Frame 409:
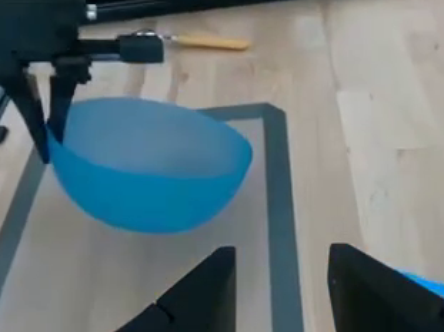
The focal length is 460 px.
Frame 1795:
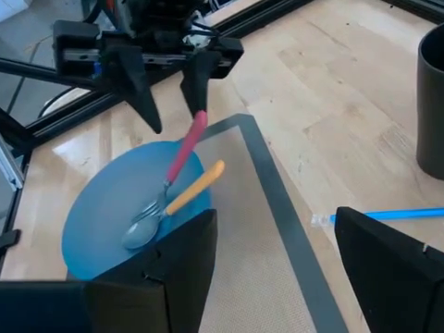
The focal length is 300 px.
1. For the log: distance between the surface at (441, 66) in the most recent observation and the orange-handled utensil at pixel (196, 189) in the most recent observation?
about 241 millimeters
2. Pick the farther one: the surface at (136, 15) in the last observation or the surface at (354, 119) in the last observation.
the surface at (354, 119) in the last observation
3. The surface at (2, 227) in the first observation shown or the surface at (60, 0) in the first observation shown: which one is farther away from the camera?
the surface at (2, 227) in the first observation shown
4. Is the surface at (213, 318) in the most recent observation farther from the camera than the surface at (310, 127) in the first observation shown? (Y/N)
N
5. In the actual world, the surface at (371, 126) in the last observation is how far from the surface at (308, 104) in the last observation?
about 96 millimeters
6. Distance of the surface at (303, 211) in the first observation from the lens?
about 425 millimeters
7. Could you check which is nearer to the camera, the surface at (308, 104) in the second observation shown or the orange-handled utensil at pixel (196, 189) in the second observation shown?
the orange-handled utensil at pixel (196, 189) in the second observation shown
